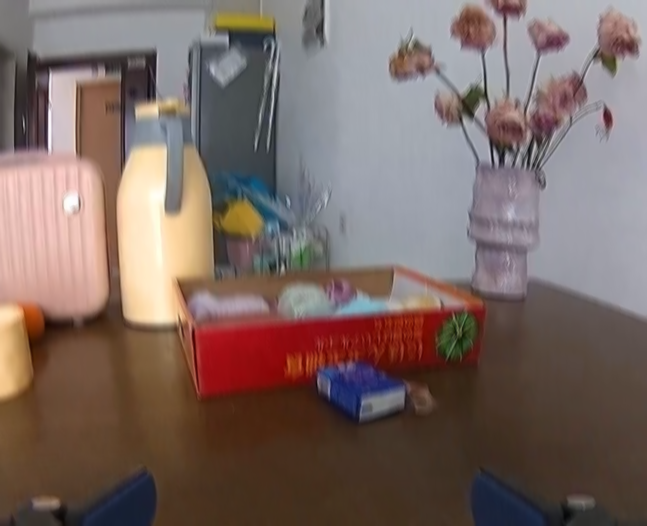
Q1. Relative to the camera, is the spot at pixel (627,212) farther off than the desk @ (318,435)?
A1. yes

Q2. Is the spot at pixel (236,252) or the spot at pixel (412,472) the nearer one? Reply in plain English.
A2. It's the spot at pixel (412,472).

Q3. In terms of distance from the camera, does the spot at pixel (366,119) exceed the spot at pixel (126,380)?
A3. yes

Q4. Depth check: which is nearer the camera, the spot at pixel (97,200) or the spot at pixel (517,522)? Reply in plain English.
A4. Should be the spot at pixel (517,522).

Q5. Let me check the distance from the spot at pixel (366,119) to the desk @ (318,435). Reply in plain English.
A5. Best guess: 177.8 centimetres.

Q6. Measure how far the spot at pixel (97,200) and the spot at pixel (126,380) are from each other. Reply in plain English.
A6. Roughly 29.3 centimetres.

